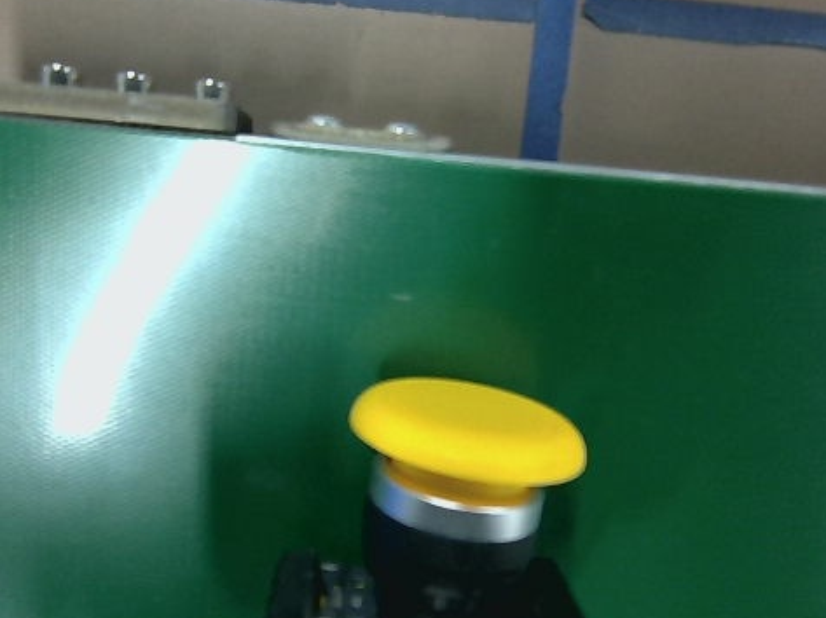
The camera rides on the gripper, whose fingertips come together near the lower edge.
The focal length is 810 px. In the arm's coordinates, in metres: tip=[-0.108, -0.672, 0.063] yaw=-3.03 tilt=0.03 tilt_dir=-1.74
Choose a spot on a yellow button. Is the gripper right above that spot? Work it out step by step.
Yellow button: pixel (488, 435)
Going straight down, the gripper lands at: (428, 602)
Error right in the image ≈ 0.009 m
Error up in the image ≈ 0.038 m
Image right, in the arm's axes = (cos(yaw), sin(yaw)) = (cos(-3.03), sin(-3.03)) = (-0.994, -0.111)
Image up, in the arm's axes = (-sin(yaw), cos(yaw)) = (0.111, -0.994)
Move = error right * image right + error up * image up = 0.009 * (-0.994, -0.111) + 0.038 * (0.111, -0.994) = (-0.005, -0.039) m
Target = tip + move = (-0.108, -0.672) + (-0.005, -0.039) = (-0.113, -0.711) m
Distance to move = sqrt((-0.005)^2 + (-0.039)^2) = 0.039 m
Lined up (within 0.02 m)? 0.039 >= 0.02, so no
